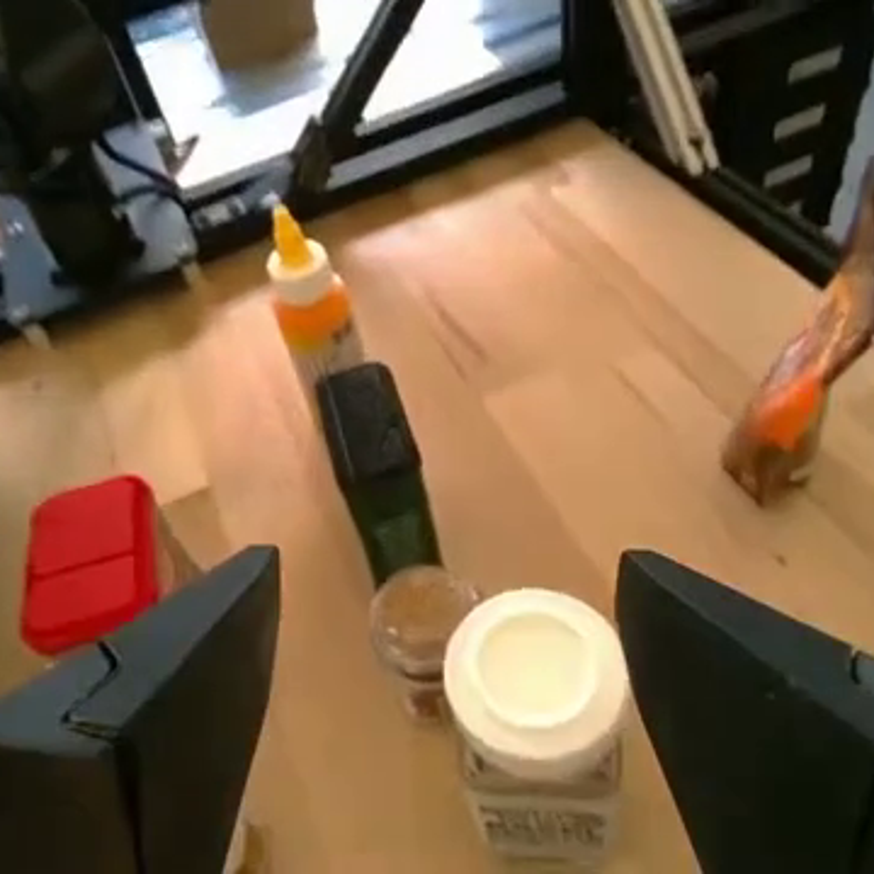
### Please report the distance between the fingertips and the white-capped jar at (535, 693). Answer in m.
0.092

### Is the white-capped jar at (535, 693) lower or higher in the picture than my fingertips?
lower

